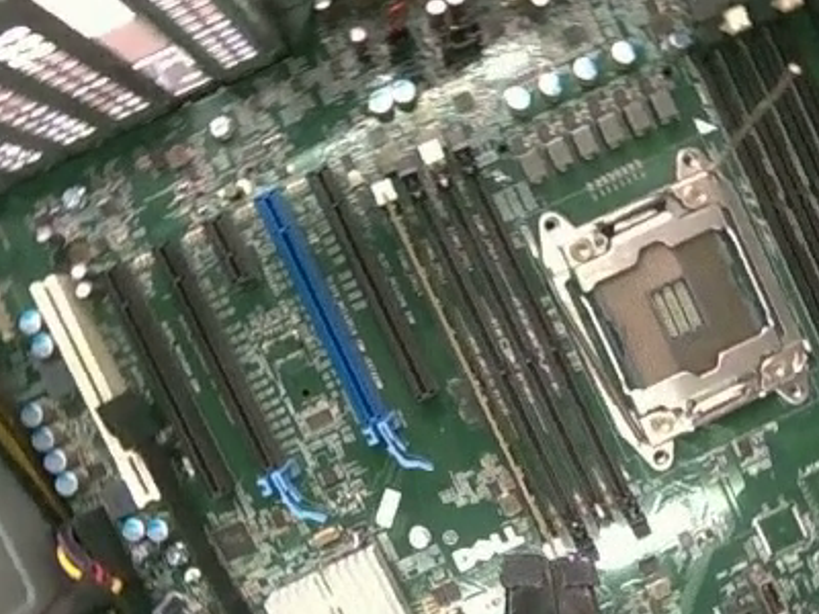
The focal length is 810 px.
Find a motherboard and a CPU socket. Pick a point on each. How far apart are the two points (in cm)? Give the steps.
Motherboard: at (537, 265), depth ≈ 29.4 cm
CPU socket: at (670, 295), depth ≈ 29.5 cm
Gap across the image ≈ 5.0 cm
Depth gap = 29.5 - 29.4 = 0.1 cm
Straight-line distance = √(gap across the image² + depth gap²) = √(5.0² + 0.1²) = 5.0 cm
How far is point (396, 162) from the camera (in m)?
0.27
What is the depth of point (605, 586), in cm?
29.8
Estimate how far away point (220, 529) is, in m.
0.29
